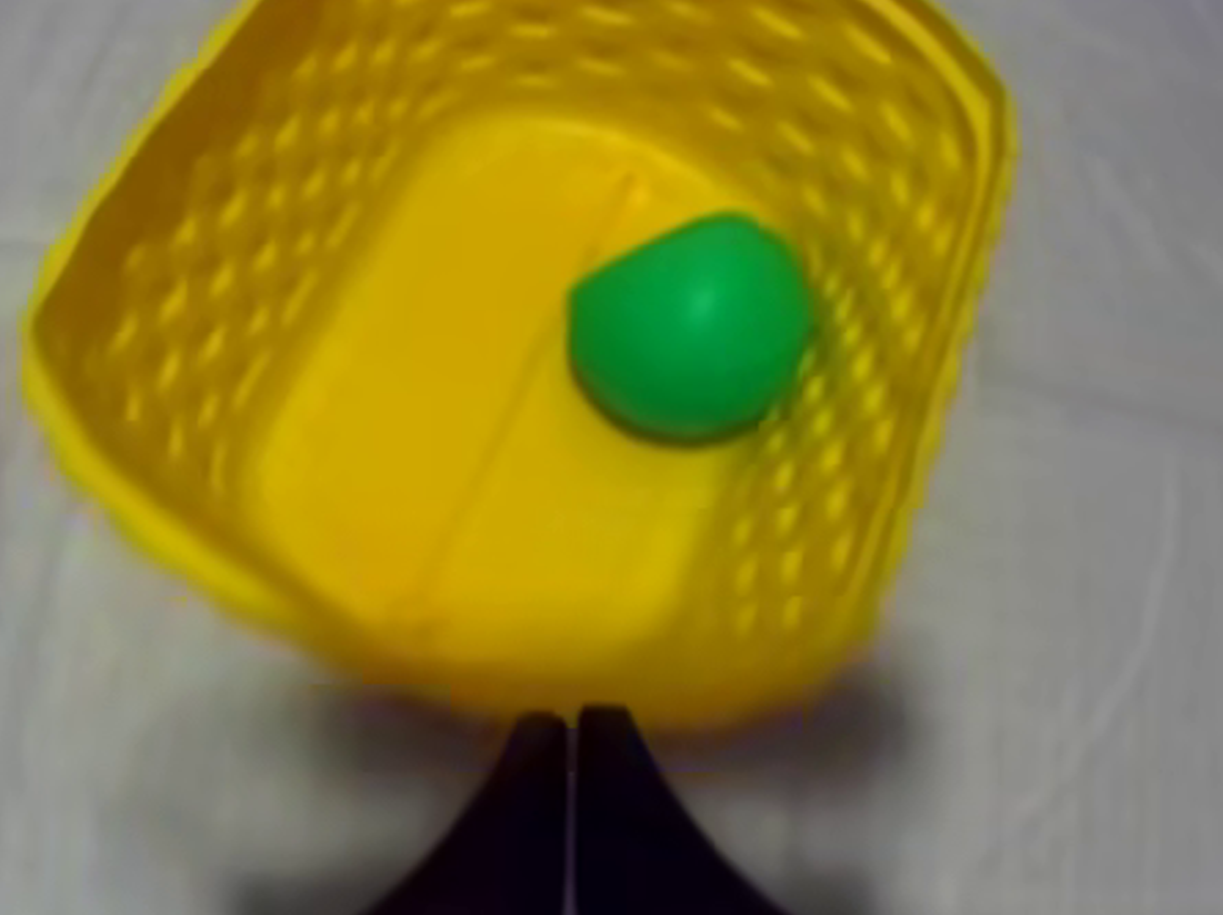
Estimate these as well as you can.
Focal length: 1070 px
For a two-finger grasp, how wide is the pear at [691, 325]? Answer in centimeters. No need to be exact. 7 cm
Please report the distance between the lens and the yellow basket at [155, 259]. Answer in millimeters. 231 mm
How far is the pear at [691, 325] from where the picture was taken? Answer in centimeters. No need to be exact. 26 cm
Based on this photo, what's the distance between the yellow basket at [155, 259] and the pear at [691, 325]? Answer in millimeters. 132 mm
